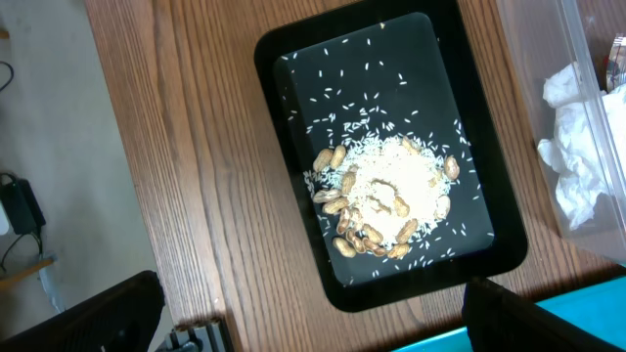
<question>Tell me how far into the scene the black tray at pixel (424, 24) sits, measured from the camera. Tell me briefly.</question>
<answer>Estimated at 31.5cm.</answer>
<question>how do i move the hand so it points straight at the black tray at pixel (424, 24), left/right and up/down
Answer in a sentence.</question>
<answer>Jog 11.1cm right and 7.0cm up.</answer>
